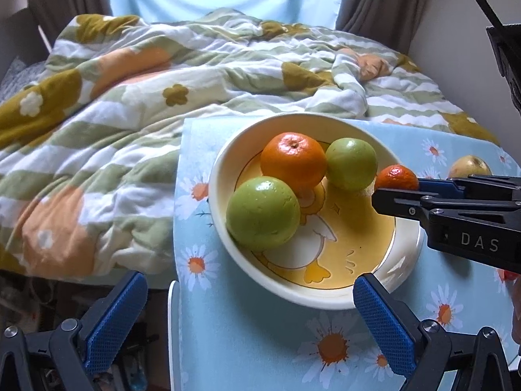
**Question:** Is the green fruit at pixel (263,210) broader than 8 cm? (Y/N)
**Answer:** N

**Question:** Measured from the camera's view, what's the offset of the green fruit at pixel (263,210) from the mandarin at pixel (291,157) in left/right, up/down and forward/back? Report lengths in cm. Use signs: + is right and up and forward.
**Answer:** [-2.5, -4.1, -3.2]

